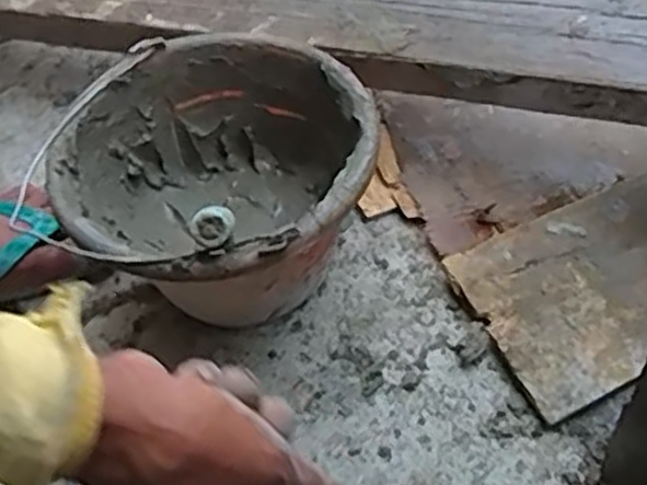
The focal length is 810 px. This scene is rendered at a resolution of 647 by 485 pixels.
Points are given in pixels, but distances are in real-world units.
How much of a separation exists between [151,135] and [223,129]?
6.7 centimetres

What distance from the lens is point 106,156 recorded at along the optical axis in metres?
0.696

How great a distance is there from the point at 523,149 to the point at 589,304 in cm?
19.4

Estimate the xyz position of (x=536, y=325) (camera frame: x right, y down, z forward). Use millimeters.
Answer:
(179, 70, 674)

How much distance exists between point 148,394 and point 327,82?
392mm

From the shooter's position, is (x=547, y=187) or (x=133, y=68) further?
(x=547, y=187)

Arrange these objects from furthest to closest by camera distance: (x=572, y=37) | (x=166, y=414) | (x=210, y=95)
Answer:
(x=210, y=95)
(x=572, y=37)
(x=166, y=414)

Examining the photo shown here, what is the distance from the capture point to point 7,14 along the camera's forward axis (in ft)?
2.718

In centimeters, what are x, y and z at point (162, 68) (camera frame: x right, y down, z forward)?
(-13.6, -14.9, 70.3)

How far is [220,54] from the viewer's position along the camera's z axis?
2.317 feet

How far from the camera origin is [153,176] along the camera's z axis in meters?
0.744

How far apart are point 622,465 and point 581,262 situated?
0.711ft

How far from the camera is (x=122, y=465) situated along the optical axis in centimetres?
32.8

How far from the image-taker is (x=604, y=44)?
65.6 cm

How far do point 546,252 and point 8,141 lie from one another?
558mm

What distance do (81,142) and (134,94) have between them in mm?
66

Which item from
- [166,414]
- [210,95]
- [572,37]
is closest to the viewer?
[166,414]

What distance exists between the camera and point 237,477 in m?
0.337

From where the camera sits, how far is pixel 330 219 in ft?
1.921

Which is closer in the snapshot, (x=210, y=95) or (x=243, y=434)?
(x=243, y=434)

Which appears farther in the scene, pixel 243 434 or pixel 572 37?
pixel 572 37

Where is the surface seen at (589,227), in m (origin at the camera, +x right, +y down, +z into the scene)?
(0.244, -0.014, 0.726)

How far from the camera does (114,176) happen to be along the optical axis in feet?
2.309
